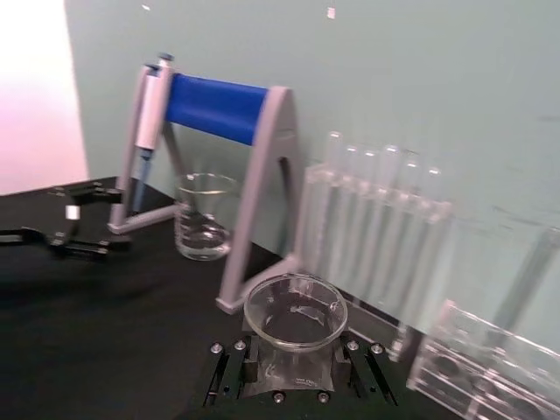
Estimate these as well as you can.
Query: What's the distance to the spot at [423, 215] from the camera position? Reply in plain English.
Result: Estimated at 0.335 meters.
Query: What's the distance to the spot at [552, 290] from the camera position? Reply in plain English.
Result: Estimated at 0.331 meters.
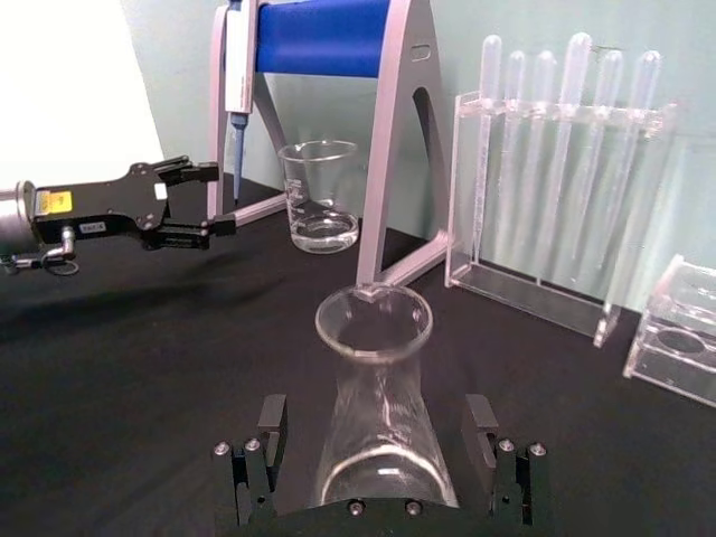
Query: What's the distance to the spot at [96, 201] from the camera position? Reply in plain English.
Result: Estimated at 0.349 meters.
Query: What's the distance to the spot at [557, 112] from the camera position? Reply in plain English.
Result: Estimated at 0.329 meters.
